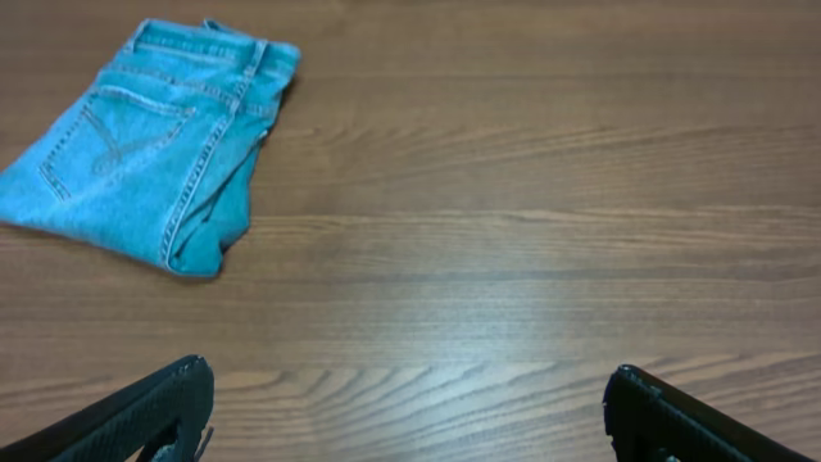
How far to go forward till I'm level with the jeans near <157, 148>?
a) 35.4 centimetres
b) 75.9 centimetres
a
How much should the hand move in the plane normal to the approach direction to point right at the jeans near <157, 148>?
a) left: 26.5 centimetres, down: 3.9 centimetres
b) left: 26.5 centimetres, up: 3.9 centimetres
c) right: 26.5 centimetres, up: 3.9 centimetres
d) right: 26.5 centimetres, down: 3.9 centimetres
a
